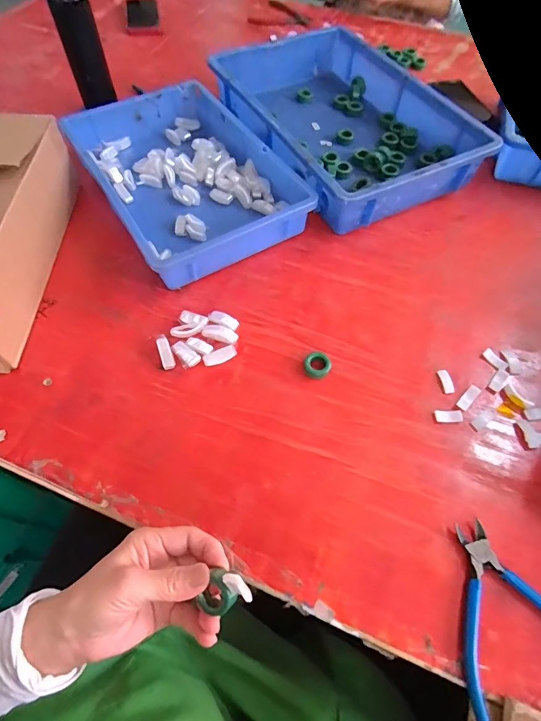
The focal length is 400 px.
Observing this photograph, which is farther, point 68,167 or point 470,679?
point 68,167

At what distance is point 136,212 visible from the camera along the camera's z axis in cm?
60.2

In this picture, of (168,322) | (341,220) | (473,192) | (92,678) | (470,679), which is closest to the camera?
(470,679)

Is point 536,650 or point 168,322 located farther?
point 168,322

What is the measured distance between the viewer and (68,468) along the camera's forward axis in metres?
0.41

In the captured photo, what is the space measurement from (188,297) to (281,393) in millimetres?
182

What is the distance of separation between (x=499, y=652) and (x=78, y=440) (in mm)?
440

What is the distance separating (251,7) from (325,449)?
1.12 m

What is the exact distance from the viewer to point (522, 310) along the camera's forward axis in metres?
0.52

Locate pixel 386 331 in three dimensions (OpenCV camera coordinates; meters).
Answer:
(0.146, -0.036, 0.502)

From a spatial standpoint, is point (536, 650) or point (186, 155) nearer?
point (536, 650)

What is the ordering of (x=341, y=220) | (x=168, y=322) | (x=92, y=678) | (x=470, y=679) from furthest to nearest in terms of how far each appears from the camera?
(x=341, y=220) → (x=168, y=322) → (x=92, y=678) → (x=470, y=679)

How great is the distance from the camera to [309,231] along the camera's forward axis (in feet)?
1.93

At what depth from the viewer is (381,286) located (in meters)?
0.54

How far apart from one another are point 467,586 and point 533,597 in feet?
0.17

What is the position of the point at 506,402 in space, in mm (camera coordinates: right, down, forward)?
(269, 48, 457)

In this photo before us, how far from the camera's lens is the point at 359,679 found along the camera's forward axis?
1.468 feet

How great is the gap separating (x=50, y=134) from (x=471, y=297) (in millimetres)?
610

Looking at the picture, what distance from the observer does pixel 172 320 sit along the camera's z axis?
50.3cm

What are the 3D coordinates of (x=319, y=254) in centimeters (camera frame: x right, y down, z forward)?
(7.0, -15.0, 56.9)

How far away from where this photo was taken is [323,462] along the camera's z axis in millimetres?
420

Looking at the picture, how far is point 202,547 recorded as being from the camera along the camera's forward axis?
315mm

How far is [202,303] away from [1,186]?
269 millimetres
